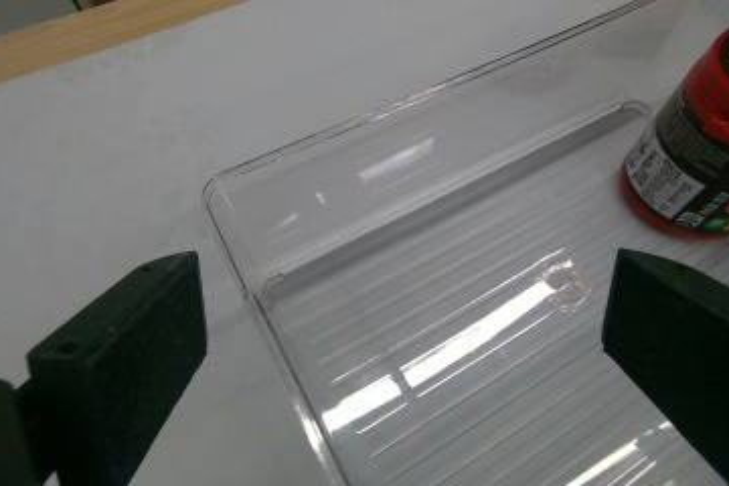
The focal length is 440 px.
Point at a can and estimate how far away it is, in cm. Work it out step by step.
Location: (703, 169)
Opposite edges: (702, 57), (702, 237)
Size in the image = 237 - 57 = 180 px
Physical size ≈ 8.2 cm
Distance from the camera = focal length * physical size / size in the image = 440 * 8.2 / 180 = 20.0 cm
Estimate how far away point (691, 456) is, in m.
0.169
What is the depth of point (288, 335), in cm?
19.8
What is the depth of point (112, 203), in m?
0.238
